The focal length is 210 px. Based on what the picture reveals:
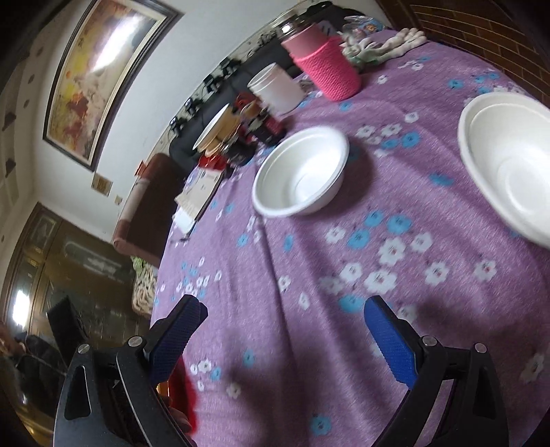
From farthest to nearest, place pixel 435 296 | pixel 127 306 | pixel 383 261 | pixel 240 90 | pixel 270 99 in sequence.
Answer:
pixel 127 306, pixel 240 90, pixel 270 99, pixel 383 261, pixel 435 296

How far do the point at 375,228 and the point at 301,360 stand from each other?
0.472ft

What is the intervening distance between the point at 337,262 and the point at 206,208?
38.8 centimetres

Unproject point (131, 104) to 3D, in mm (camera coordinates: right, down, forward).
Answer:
(-1313, -1171, 1236)

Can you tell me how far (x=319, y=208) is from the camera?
235mm

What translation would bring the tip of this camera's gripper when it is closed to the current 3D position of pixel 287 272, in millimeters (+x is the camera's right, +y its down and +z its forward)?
(6, 3, 108)

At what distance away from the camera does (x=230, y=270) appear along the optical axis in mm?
313

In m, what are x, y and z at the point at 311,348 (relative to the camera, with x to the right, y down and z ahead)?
(0.029, 0.104, 0.178)

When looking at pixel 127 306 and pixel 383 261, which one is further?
pixel 127 306

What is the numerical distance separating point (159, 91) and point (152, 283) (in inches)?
69.25

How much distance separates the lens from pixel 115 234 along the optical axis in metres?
1.17

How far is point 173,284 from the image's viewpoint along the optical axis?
17.64 inches

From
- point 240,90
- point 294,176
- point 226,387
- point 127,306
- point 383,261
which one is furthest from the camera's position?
point 127,306

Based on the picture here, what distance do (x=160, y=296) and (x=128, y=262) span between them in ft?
10.59

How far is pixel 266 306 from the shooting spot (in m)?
0.24

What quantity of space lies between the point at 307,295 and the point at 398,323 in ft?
0.43

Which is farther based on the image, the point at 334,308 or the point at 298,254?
the point at 298,254

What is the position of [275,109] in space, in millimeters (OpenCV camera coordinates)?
(-11, -291, 423)

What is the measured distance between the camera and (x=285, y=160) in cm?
28.3

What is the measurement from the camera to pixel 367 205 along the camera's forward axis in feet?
0.67

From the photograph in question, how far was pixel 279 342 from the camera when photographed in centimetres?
20.3

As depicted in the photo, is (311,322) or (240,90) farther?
(240,90)

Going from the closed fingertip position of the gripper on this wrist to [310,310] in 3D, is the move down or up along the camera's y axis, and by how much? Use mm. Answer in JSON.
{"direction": "down", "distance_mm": 34}

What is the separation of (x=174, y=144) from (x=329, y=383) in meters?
1.87

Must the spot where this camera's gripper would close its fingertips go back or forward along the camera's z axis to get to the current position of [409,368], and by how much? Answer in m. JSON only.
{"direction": "back", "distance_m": 0.073}

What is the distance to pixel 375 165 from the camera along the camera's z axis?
0.690 ft

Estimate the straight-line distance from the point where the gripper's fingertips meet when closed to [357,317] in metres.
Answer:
0.08
